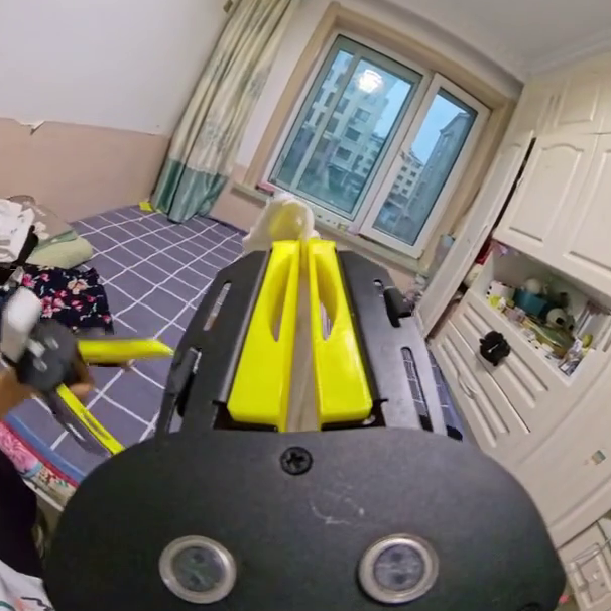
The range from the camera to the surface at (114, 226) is 2.36 m.
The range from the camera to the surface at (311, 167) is 3.31 m.
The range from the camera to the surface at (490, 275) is 2.37 m.
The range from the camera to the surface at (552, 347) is 1.62 m.
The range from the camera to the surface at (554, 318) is 1.83 m.
